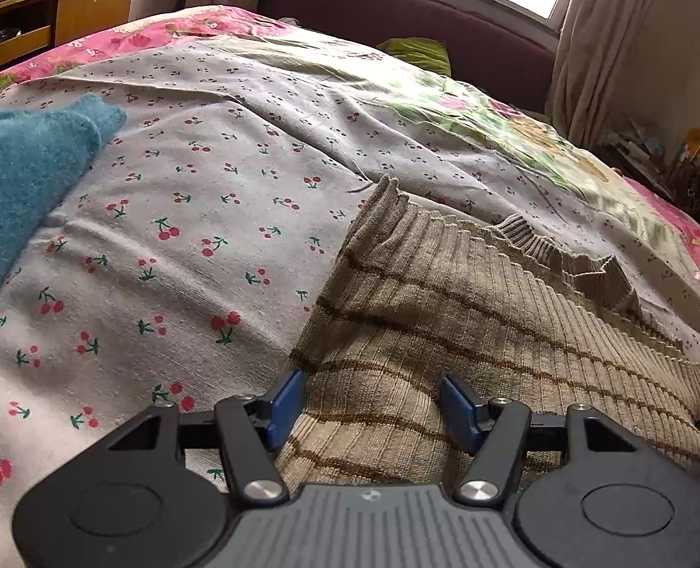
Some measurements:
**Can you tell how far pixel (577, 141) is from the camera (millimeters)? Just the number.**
1481

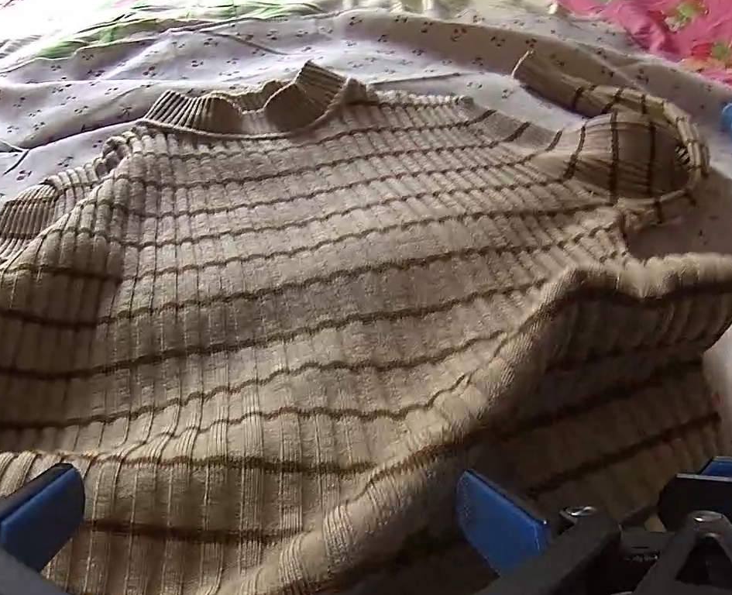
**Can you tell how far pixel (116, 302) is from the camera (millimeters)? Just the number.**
267

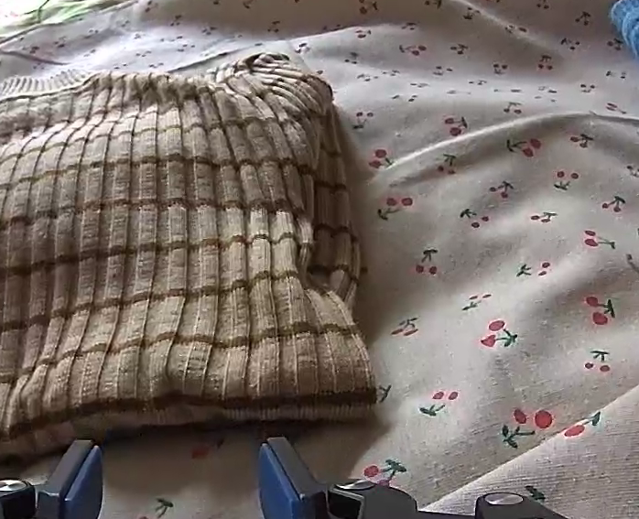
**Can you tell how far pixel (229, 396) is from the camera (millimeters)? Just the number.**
217

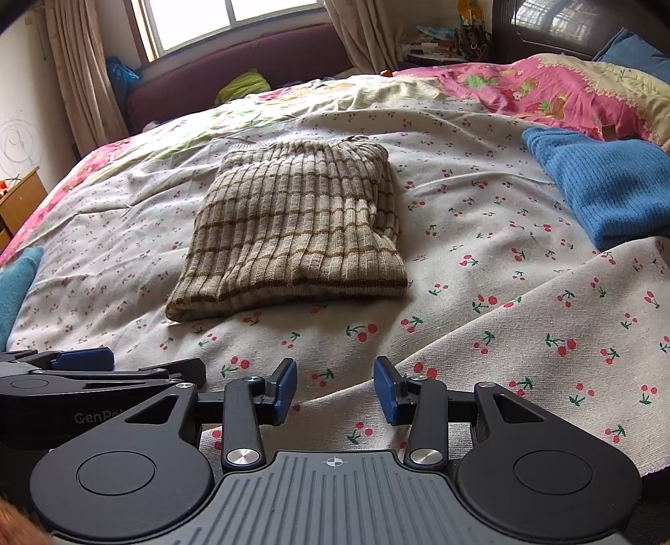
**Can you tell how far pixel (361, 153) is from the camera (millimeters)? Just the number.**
295

